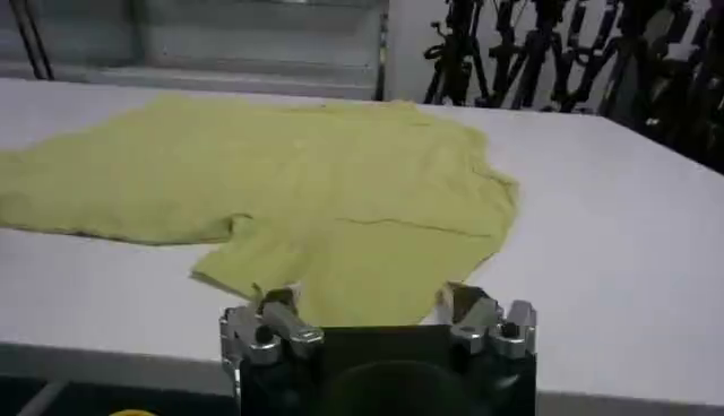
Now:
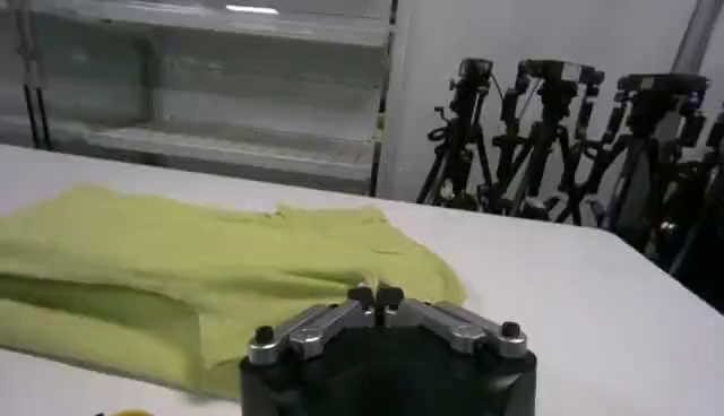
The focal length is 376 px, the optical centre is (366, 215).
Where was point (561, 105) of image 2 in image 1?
[556, 11]
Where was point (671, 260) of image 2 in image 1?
hidden
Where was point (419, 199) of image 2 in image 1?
hidden
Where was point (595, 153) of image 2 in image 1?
[586, 59]
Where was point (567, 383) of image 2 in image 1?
[575, 203]
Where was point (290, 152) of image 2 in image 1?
[292, 79]
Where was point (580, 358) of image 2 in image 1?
[583, 190]
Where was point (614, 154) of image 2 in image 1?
[605, 58]
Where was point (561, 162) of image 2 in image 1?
[554, 71]
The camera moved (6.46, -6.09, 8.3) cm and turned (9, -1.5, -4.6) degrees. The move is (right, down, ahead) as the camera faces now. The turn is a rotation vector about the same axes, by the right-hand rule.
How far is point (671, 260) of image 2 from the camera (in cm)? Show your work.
Match in image 1: hidden, so can't triangulate
Depth by eye: about 111.7 cm
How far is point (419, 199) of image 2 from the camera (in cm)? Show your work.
Match in image 1: hidden, so can't triangulate
Depth by eye: about 140.2 cm
